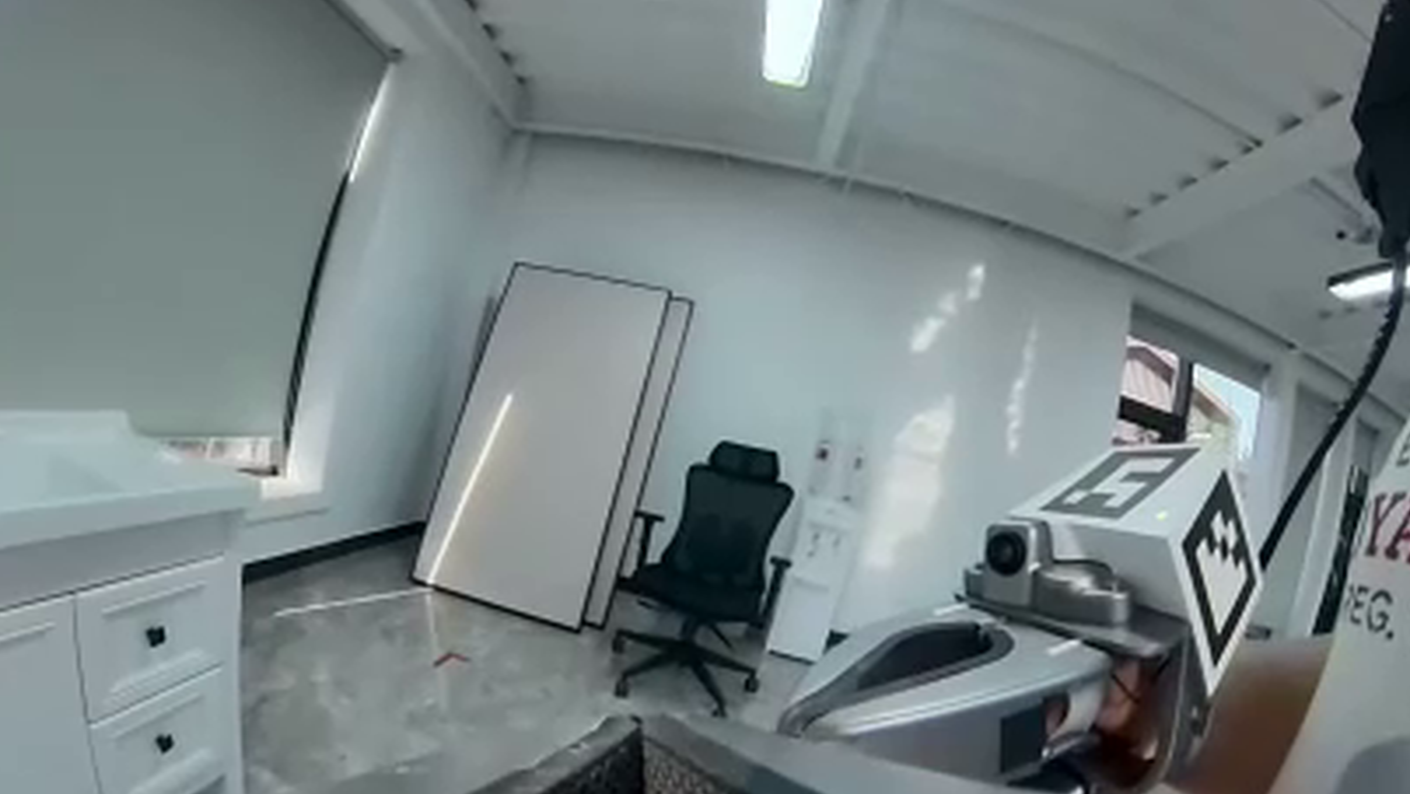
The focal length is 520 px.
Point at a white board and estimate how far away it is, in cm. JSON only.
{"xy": [537, 463], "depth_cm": 271.9}
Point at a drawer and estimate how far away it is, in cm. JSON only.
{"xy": [155, 631], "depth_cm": 68.5}
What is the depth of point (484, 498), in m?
2.706
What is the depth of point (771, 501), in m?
2.557
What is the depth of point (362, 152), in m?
2.285
